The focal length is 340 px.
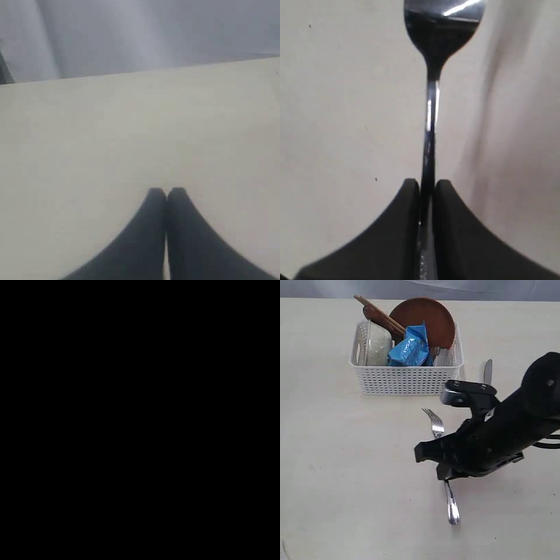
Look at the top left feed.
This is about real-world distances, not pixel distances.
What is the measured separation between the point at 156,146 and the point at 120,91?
19.8cm

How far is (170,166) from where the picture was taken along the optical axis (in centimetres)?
44.7

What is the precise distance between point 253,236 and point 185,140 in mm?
186

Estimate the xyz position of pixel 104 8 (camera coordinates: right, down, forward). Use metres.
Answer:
(-0.078, -0.287, 0.740)

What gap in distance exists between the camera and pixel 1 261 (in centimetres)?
36.5

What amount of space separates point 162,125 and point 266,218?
0.751 ft

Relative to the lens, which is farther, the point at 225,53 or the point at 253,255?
the point at 225,53

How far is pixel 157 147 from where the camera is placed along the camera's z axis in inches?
19.16

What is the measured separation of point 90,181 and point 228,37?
0.524 m

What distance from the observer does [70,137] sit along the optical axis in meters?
0.539

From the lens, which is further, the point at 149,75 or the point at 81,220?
the point at 149,75

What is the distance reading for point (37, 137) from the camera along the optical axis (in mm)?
549

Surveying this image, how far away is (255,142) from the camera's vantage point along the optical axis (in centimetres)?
46.4

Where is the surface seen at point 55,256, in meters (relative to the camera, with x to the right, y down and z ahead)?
(-0.085, 0.118, 0.359)

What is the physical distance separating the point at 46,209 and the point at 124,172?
0.104 meters

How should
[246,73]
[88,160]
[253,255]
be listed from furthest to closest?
[246,73] → [88,160] → [253,255]

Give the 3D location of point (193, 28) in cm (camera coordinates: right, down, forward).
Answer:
(12.5, -25.8, 76.9)

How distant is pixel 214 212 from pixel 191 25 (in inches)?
20.60

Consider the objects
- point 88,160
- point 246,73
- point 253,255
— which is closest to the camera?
point 253,255

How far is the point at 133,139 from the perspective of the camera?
51.1 cm

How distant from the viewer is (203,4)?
29.15 inches

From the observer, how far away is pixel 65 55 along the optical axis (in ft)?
2.600

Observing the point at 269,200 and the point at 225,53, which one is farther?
the point at 225,53
